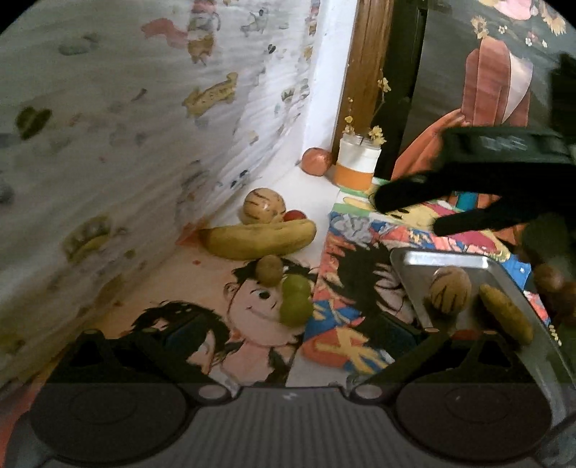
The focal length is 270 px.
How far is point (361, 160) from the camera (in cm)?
46.6
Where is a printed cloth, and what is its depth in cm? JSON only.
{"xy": [144, 144], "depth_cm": 13.5}
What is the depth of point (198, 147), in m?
0.189
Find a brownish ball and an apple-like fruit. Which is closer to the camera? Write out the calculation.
Brownish ball: pixel (269, 270), depth ≈ 23.5 cm
Apple-like fruit: pixel (317, 161), depth ≈ 52.0 cm
Depths: 23.5 < 52.0
Answer: brownish ball
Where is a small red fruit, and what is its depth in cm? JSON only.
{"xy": [295, 215], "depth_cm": 32.5}
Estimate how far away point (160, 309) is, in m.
0.192
